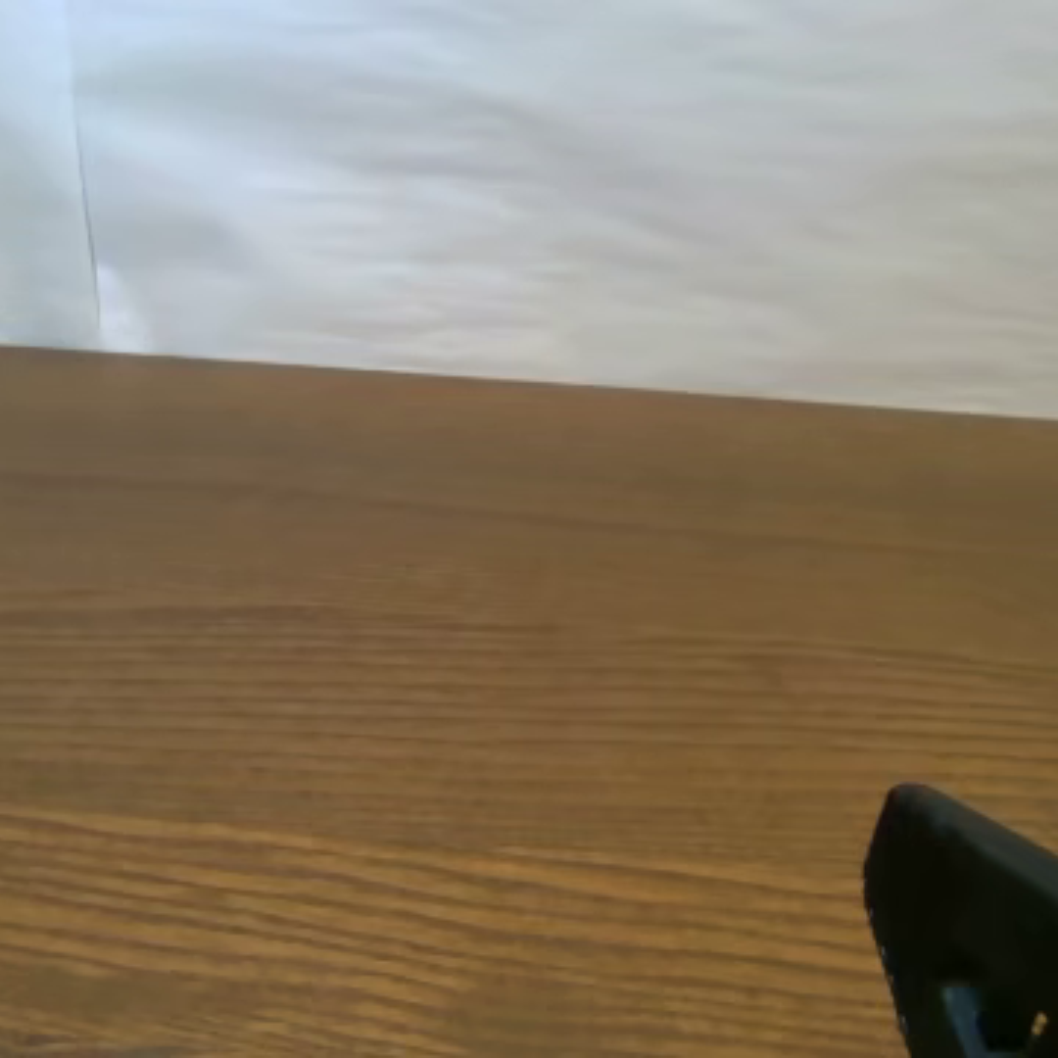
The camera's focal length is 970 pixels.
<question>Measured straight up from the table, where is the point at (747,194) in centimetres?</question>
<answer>roughly 12.7 cm</answer>
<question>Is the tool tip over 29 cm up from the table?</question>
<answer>no</answer>
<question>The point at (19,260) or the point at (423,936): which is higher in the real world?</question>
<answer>the point at (19,260)</answer>
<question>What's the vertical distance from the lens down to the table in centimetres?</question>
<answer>roughly 25.2 cm</answer>
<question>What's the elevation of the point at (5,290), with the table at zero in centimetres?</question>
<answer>roughly 3.7 cm</answer>
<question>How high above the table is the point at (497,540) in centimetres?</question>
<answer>roughly 0.0 cm</answer>
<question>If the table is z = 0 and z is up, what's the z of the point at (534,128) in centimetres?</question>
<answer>roughly 15.5 cm</answer>
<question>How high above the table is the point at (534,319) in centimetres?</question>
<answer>roughly 4.2 cm</answer>
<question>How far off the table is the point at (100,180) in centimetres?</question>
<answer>roughly 11.1 cm</answer>
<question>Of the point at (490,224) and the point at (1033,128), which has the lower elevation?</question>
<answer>the point at (490,224)</answer>
